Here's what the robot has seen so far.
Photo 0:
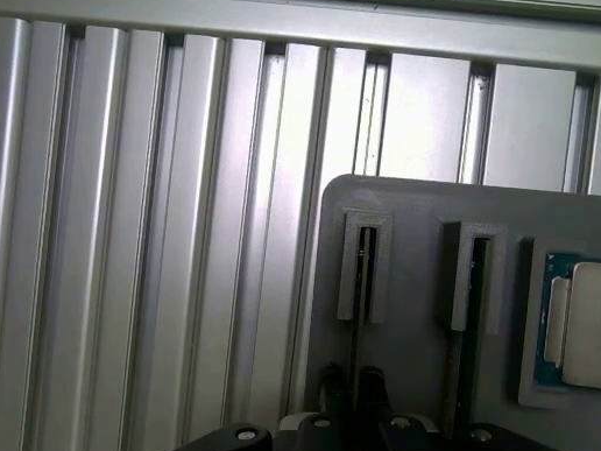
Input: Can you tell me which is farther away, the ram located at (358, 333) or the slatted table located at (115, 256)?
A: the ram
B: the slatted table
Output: B
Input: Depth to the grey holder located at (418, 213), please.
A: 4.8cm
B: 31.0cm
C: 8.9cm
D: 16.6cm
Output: D
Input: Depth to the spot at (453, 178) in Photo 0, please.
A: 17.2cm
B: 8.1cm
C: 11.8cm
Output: A
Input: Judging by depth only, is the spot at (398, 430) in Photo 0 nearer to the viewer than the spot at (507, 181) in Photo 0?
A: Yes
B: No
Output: A
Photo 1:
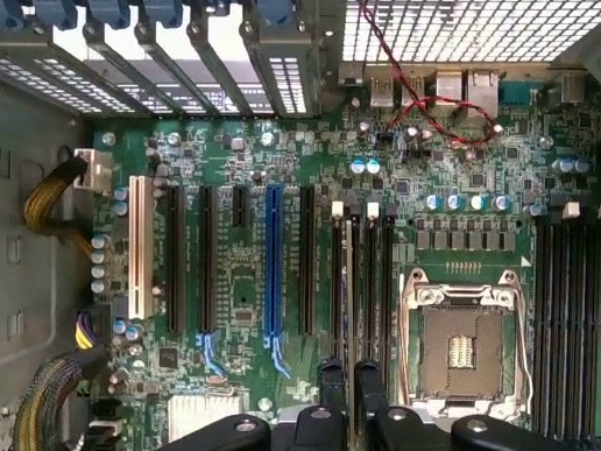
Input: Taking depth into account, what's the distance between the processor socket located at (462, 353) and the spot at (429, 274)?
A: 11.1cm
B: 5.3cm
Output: B
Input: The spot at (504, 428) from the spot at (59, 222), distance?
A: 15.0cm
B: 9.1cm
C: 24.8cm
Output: C
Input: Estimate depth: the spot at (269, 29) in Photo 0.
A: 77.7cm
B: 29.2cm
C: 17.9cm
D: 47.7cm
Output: C
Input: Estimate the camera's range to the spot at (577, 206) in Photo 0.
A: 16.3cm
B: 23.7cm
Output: A
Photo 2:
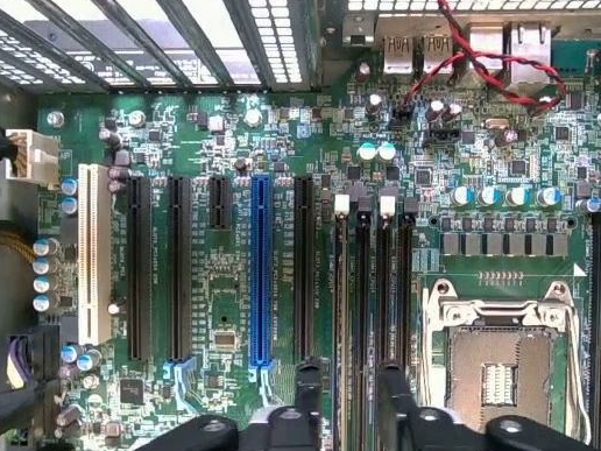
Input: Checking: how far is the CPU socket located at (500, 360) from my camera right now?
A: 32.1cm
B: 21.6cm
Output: B
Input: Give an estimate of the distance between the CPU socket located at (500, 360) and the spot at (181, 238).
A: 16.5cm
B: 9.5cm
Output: A
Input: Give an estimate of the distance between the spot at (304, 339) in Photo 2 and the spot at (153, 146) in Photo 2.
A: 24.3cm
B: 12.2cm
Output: B
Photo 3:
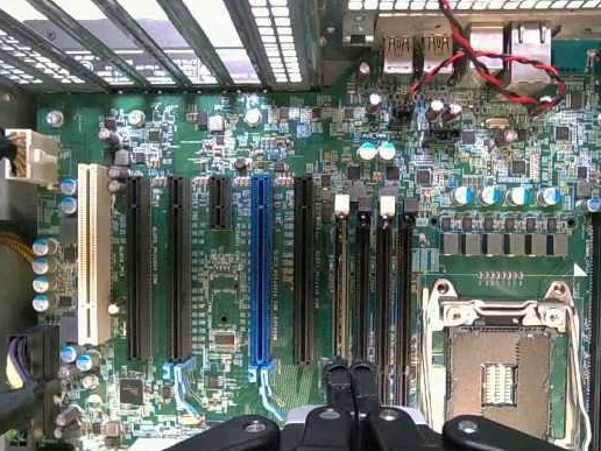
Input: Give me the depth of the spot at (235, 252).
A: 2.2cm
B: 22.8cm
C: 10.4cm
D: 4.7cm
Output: B
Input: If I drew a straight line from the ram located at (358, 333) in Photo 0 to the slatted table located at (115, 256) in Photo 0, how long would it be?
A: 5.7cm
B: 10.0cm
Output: B
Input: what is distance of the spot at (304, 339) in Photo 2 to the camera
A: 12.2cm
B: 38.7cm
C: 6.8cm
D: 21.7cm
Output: D
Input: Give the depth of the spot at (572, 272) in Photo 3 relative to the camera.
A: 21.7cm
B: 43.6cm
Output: A
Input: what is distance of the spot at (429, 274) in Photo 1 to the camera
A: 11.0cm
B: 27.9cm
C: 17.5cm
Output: B
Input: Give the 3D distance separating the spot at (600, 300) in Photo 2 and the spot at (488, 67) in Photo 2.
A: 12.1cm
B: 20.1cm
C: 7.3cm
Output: A
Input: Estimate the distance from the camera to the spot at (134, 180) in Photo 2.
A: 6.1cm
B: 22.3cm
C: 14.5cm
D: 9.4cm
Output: B
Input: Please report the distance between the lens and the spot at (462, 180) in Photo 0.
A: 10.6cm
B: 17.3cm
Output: B
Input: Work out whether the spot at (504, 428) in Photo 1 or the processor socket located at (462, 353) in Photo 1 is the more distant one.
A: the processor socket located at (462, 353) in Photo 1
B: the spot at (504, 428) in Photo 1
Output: A
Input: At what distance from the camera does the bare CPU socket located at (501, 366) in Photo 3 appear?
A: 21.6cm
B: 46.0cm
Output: A
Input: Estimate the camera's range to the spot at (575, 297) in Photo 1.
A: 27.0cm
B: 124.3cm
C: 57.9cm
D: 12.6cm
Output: A
